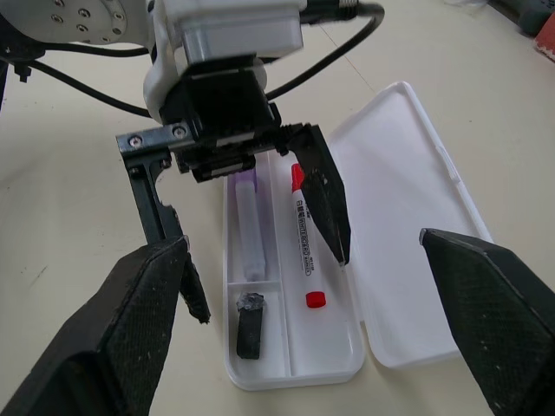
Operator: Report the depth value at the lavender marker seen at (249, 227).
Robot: about 25.5 cm
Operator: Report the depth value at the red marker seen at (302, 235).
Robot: about 26.7 cm
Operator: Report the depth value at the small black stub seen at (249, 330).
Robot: about 21.6 cm
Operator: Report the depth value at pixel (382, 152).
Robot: about 22.8 cm
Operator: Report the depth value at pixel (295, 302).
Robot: about 24.2 cm
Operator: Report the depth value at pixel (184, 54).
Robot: about 11.4 cm
